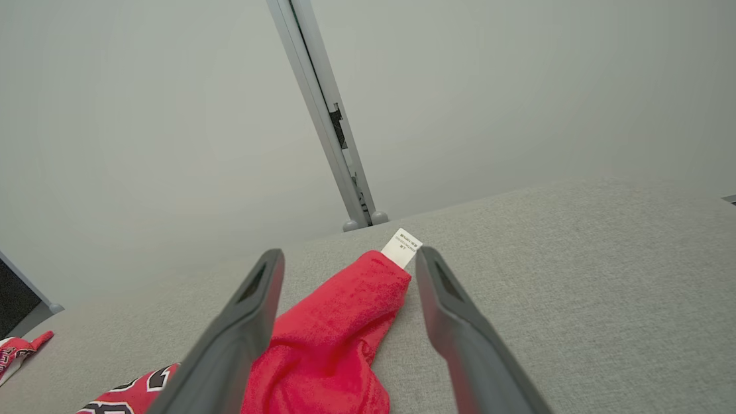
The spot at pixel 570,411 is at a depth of 19 cm.
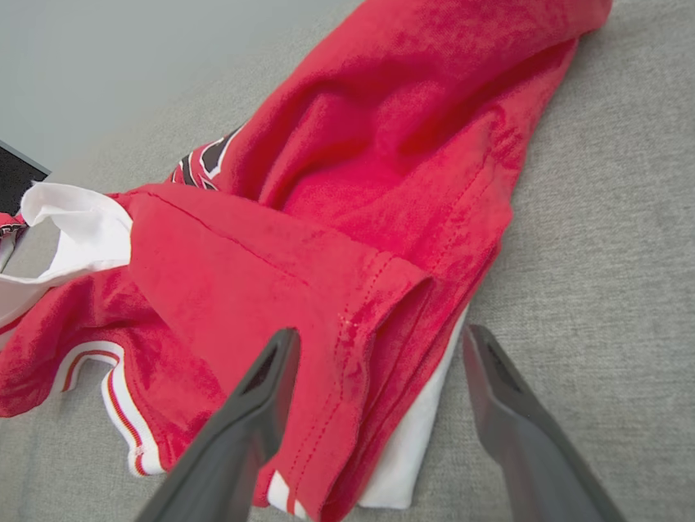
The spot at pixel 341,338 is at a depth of 11 cm.
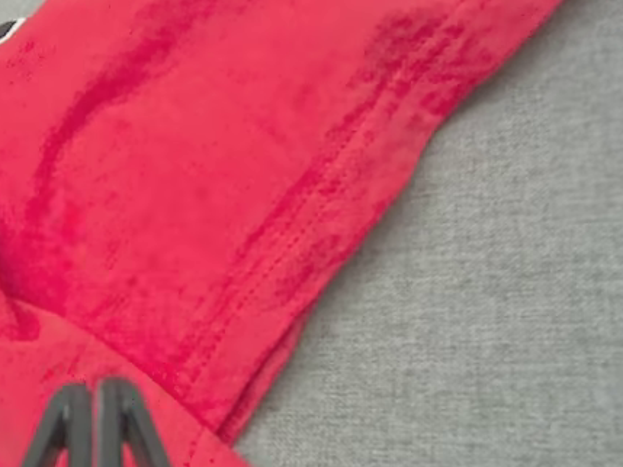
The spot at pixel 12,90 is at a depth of 20 cm.
